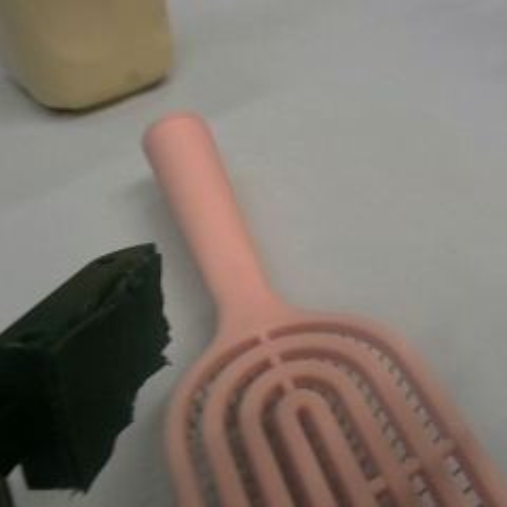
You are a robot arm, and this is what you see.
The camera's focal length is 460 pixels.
**Applying a synthetic depth-of-field filter focused right near the lens, which would lose more detail, the pink hairbrush or the cream-coloured cup?**
the cream-coloured cup

**If the pink hairbrush were exchanged with the cream-coloured cup, would the pink hairbrush have to travel rightward in the camera's view?**
no

**When handing tools across in bottom-to-top image order, which of the pink hairbrush or the cream-coloured cup passes over first?**
the pink hairbrush

**In a frame centered on the pink hairbrush with image x pointing right, is the x coordinate of the cream-coloured cup negative or positive?**
negative

**If the items were numbered upward starting from the bottom of the picture, which of the pink hairbrush or the cream-coloured cup gets the smaller number?**
the pink hairbrush

